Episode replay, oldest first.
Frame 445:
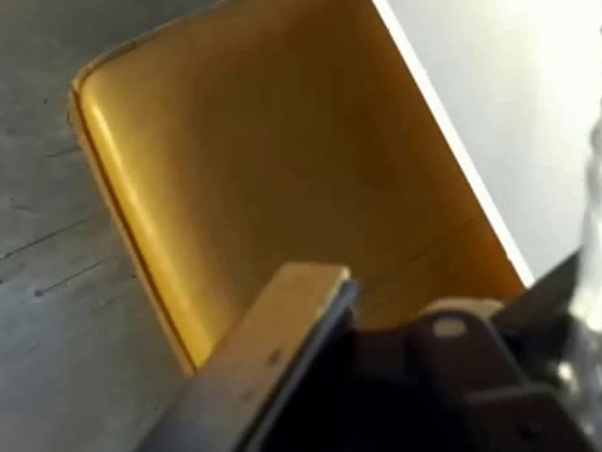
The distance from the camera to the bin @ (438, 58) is 48 cm.
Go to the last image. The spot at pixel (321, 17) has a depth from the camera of 55 cm.
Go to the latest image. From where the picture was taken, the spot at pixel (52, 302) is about 54 cm away.
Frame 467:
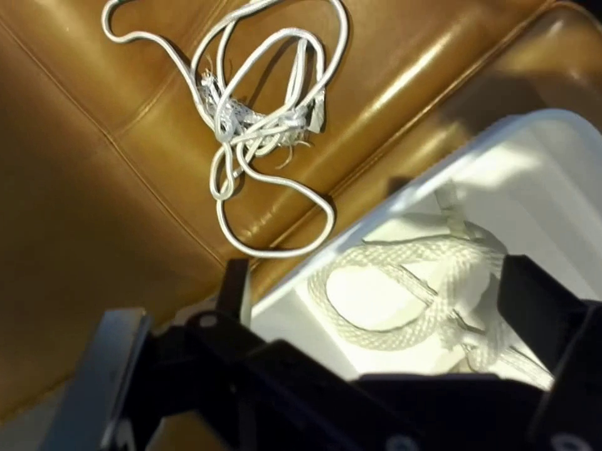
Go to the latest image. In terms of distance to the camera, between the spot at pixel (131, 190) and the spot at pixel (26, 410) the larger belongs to the spot at pixel (131, 190).
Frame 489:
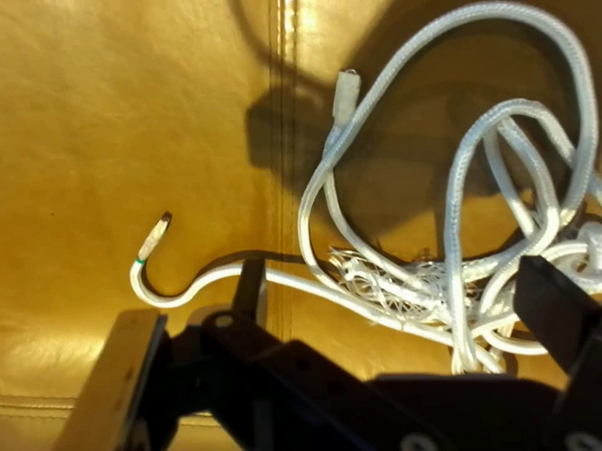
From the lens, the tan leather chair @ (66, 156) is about 25 cm away.
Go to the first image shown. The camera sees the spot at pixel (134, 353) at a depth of 56 cm.
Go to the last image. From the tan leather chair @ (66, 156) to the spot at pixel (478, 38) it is 21 cm.
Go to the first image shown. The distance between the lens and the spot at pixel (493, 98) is 50 cm.
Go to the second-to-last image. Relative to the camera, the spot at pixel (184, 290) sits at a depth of 44 cm.
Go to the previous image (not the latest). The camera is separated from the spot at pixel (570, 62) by 36 cm.
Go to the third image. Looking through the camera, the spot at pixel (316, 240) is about 25 cm away.
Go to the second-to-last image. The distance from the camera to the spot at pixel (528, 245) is 41 cm.
